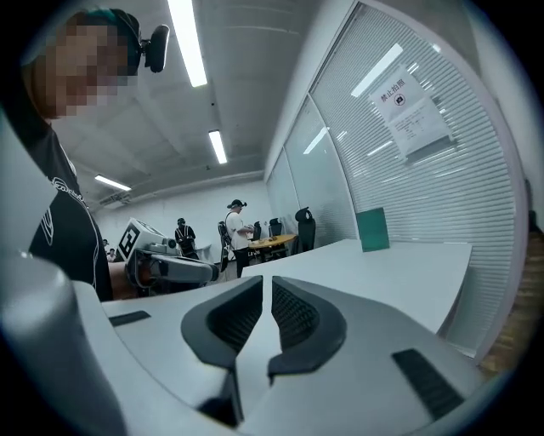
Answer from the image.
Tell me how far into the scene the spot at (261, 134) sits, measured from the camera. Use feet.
11.3
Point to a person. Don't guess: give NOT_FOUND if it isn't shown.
(238, 226)
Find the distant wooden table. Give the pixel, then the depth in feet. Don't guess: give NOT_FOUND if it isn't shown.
(274, 242), 7.5 feet
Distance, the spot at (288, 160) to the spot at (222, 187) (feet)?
9.7
